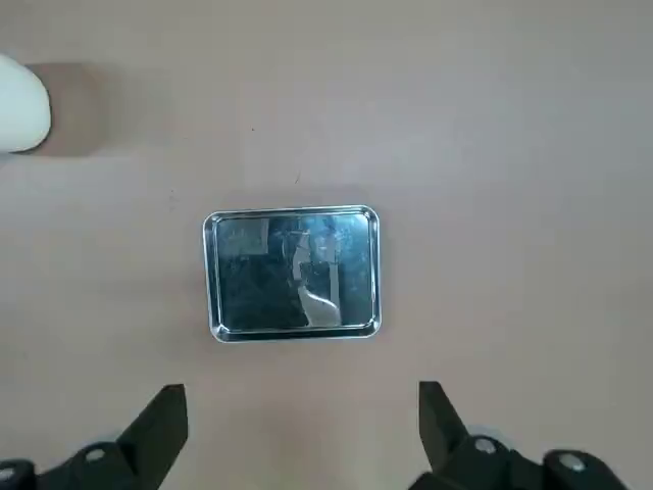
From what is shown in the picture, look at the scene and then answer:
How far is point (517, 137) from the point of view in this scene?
0.597 meters

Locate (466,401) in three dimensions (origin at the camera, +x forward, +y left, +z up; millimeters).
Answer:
(641, -227, -253)

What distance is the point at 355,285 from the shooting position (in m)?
0.618

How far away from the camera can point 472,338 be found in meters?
0.630

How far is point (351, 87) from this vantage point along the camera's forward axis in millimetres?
590

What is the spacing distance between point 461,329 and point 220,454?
1.463 feet

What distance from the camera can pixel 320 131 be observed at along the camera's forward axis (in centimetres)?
59.7

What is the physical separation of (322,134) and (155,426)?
1.750 ft

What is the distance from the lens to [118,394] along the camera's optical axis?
639 mm

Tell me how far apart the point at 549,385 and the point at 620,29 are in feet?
1.818

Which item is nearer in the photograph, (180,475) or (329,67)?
(329,67)

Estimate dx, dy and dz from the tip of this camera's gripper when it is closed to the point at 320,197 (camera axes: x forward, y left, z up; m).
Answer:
(0.453, 0.002, 0.130)

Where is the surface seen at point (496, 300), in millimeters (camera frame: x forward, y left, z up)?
(624, -267, -85)

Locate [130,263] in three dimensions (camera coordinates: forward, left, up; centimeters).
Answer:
(61.8, 31.1, -2.7)

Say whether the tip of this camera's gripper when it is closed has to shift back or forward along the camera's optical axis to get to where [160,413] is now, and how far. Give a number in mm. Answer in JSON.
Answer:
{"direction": "back", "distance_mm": 31}

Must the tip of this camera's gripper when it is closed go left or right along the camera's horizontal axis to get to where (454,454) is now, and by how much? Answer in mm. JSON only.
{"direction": "right", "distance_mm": 39}

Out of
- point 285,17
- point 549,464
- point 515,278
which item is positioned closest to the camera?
point 549,464

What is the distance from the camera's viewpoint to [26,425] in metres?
0.644

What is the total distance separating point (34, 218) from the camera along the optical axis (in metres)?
0.610

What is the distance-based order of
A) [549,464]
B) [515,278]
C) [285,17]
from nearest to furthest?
1. [549,464]
2. [285,17]
3. [515,278]

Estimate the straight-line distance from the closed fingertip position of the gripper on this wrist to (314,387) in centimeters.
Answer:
51.4

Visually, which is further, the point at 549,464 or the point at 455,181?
the point at 455,181

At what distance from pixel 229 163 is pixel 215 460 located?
48.7 centimetres

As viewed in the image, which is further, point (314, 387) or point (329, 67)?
point (314, 387)

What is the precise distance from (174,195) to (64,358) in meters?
0.323

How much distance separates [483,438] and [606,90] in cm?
68.3

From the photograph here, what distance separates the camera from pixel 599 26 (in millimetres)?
579
